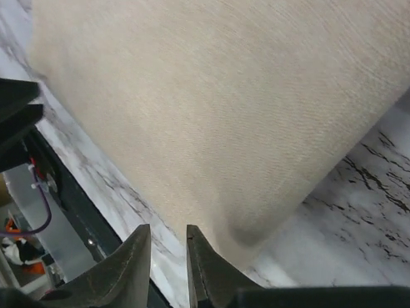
Operator: Is the napkin @ (229, 103) leftward or rightward of the gripper?
Robot: right
